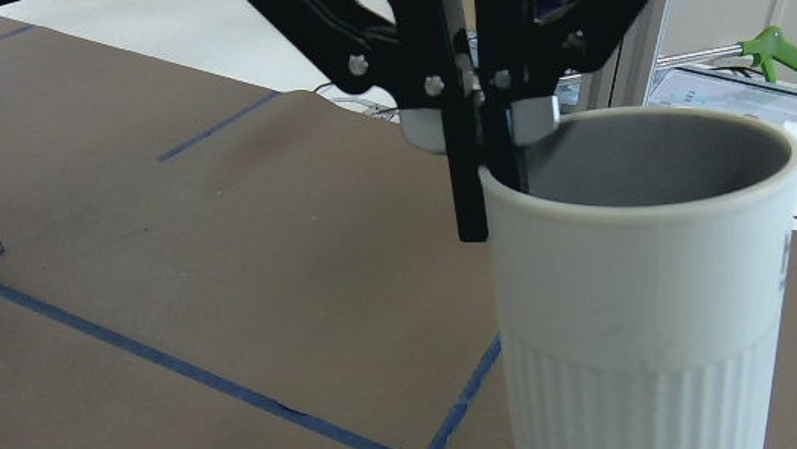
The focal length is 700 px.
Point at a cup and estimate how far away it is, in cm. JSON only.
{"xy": [641, 253], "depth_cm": 16.4}
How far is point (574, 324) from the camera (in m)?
0.179
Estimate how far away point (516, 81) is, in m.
0.175
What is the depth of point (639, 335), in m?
0.174
